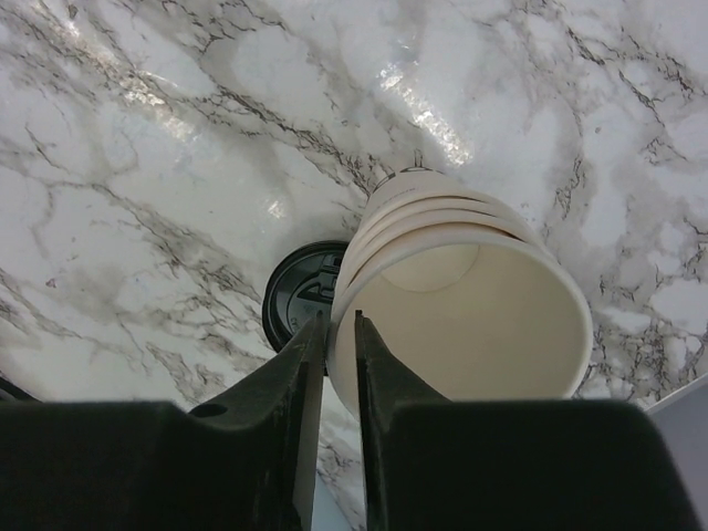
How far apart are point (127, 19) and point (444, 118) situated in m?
0.193

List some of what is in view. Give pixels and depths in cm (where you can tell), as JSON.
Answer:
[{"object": "top cup", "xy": [465, 299]}, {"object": "lid", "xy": [297, 293], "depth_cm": 29.4}]

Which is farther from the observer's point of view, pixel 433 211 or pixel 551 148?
pixel 551 148

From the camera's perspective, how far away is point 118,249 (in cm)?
30.5

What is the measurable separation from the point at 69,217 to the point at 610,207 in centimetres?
36.8

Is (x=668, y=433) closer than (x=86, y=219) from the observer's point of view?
No

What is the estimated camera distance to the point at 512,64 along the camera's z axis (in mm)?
254

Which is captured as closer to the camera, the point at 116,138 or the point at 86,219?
the point at 116,138

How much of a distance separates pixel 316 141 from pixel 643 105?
0.202 m

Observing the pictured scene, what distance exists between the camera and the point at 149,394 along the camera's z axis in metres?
0.359

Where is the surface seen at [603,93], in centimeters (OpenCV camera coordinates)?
(14.9, -10.6, 26.0)

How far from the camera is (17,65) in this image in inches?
10.05

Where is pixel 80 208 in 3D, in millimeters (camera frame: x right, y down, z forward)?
(-188, -40, 292)

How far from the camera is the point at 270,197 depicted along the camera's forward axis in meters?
0.289

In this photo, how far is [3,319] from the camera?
32.9 cm

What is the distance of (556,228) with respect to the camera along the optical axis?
29.7 cm

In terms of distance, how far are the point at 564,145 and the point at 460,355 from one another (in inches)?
6.54

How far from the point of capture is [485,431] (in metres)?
0.033
